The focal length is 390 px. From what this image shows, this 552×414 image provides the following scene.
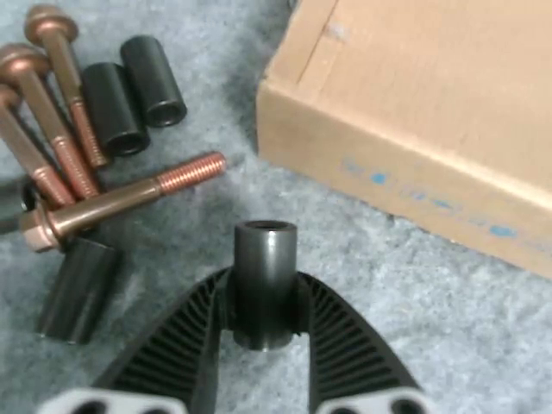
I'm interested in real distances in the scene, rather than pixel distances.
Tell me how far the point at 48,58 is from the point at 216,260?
106mm

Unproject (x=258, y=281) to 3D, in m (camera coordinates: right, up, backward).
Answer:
(-0.008, -0.021, -0.110)

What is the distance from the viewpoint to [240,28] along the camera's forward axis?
6.94 inches

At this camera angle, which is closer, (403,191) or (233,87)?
(403,191)

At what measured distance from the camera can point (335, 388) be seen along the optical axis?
0.267 ft

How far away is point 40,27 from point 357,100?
0.132m

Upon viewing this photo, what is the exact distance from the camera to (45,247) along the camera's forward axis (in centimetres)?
13.1

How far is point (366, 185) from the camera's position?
5.35 inches

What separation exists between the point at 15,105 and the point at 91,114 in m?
0.033

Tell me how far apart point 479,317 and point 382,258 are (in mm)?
41

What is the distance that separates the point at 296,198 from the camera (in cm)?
15.4

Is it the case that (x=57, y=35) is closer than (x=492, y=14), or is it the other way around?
(x=57, y=35)

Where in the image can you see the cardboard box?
[389,172]

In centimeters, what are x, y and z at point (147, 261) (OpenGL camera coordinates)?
(-5.2, -2.0, -14.4)

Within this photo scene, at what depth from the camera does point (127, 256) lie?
14.4 centimetres

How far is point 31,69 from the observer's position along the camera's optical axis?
15.2cm

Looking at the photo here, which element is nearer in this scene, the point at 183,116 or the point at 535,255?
the point at 535,255

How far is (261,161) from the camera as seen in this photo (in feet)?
0.518

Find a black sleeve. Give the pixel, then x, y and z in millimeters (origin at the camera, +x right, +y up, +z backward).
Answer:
(264, 245), at (-6, -11, -109)
